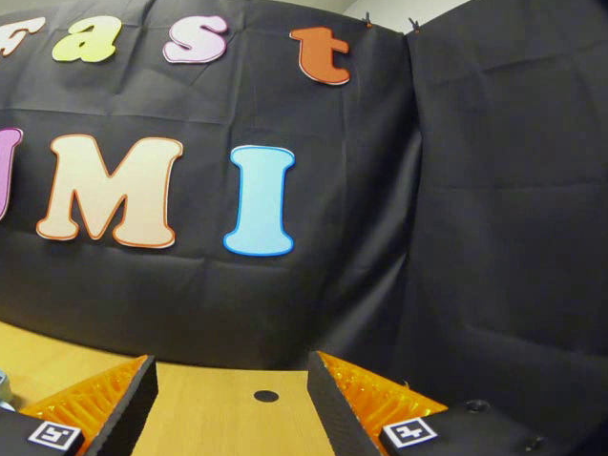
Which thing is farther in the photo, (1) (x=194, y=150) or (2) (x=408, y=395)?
(1) (x=194, y=150)

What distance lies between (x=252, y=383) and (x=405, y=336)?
48.8 cm

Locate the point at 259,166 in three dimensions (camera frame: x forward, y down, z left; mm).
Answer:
(798, -187, 116)

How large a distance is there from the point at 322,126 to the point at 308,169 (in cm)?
16.1

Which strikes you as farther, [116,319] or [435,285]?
[435,285]

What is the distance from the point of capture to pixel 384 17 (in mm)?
1405

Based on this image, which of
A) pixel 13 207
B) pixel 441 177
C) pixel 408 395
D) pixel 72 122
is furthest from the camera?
pixel 441 177

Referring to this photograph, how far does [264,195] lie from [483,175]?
61.2 cm

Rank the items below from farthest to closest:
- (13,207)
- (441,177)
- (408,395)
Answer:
(441,177) > (13,207) > (408,395)

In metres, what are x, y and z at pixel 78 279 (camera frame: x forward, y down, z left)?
(0.618, 0.156, 0.568)

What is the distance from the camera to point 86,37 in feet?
2.065

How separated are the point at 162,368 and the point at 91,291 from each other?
29.7cm

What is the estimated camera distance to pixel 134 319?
666 millimetres

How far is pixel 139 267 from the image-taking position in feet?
2.230

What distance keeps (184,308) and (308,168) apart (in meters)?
0.543

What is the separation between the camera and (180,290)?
712 mm

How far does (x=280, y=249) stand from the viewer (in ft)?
2.613

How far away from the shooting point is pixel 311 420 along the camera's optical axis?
0.542 m

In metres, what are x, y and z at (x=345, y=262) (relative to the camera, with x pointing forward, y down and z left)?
(0.868, 0.112, -0.120)

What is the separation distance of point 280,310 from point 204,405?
0.348 metres

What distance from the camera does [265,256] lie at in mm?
785

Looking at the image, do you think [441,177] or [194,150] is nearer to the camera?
[194,150]

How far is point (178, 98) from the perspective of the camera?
2.423ft
